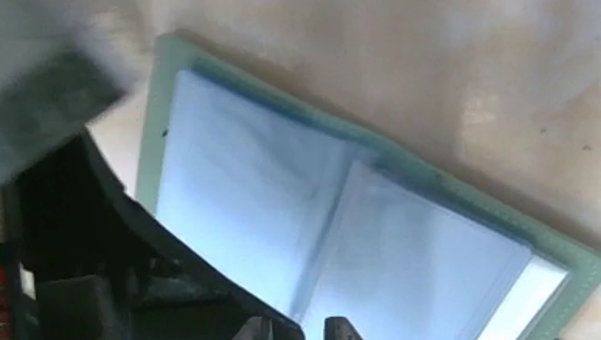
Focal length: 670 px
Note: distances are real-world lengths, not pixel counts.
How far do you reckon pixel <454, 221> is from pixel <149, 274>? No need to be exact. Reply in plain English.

Estimated: 92 millimetres.

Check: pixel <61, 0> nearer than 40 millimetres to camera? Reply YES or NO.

NO

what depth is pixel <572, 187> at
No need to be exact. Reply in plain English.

I'd estimate 193 millimetres.

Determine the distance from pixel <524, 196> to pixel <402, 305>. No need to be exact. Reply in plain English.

My estimate is 57 millimetres.

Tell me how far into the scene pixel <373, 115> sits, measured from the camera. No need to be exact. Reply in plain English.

I'd estimate 210 millimetres.

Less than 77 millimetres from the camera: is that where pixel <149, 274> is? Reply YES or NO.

NO

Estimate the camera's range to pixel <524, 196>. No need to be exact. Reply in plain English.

The camera is 201 millimetres from pixel <524, 196>.

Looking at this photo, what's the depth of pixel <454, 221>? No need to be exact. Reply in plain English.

202 millimetres from the camera.

